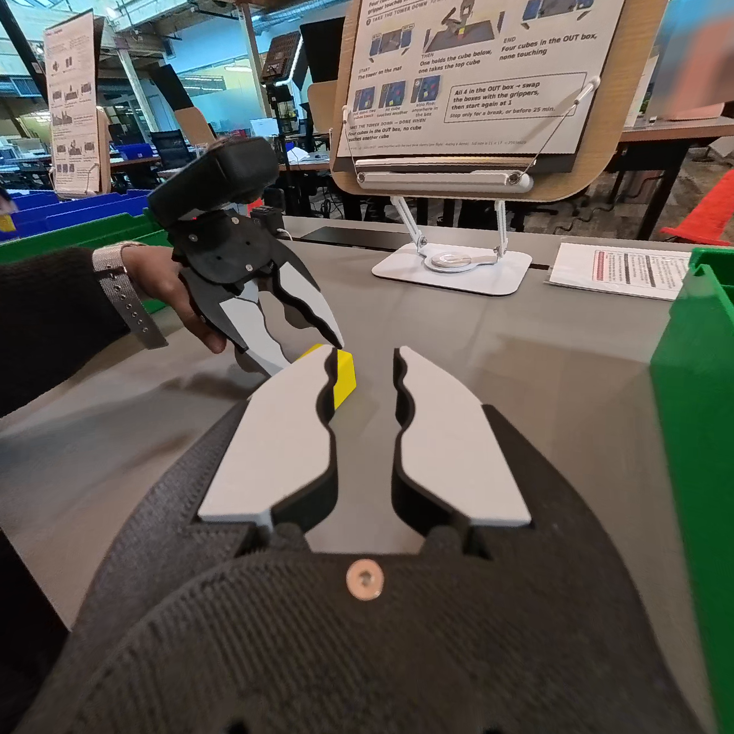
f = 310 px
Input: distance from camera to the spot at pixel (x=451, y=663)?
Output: 4.2 cm.
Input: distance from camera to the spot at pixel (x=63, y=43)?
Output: 89.1 cm.
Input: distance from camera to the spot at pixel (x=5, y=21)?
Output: 114.1 cm.
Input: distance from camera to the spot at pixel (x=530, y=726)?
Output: 3.7 cm.
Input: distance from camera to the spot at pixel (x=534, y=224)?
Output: 282.7 cm.
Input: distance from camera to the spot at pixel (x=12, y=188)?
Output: 430.6 cm.
